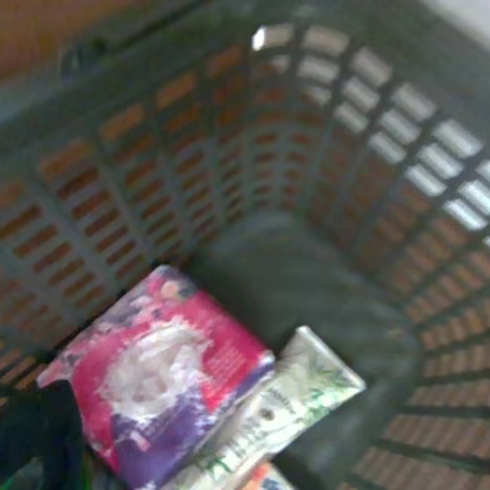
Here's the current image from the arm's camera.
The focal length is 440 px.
The camera is separated from the grey basket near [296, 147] by 35 centimetres.
